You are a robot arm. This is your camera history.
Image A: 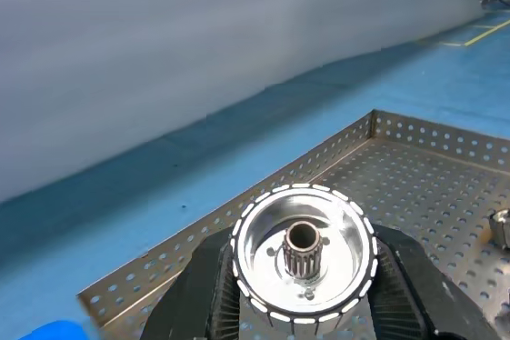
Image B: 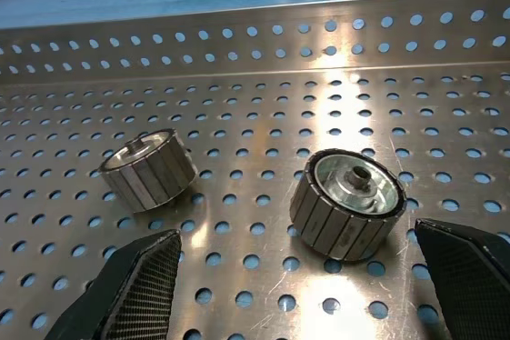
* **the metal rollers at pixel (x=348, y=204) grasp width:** 35 mm
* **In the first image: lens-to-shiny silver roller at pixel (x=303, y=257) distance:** 82 mm
